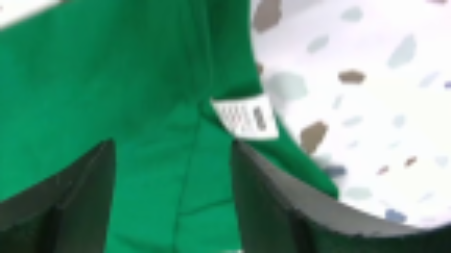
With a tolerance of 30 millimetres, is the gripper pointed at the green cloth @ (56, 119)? no
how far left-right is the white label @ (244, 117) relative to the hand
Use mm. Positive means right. 41
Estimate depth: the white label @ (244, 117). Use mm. 205
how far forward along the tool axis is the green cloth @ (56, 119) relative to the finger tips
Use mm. 50
